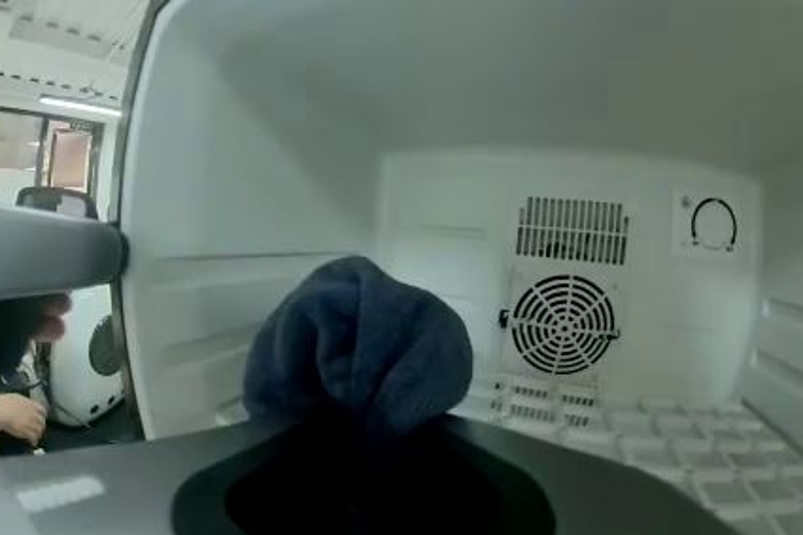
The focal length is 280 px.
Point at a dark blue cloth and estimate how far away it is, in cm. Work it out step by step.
Pixel: (373, 348)
Edges: (348, 416), (382, 271)
Apparent size = sqrt((382 - 348)^2 + (416 - 271)^2) = 149 px
True size: about 5.4 cm
Distance = focal length * true size / apparent size = 280 * 5.4 / 149 = 10.1 cm
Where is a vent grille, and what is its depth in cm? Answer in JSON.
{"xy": [575, 229], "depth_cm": 19.6}
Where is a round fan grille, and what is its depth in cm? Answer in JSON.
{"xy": [562, 324], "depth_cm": 19.3}
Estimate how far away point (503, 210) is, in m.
0.22
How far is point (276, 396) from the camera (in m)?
0.10
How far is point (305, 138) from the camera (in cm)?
17.3
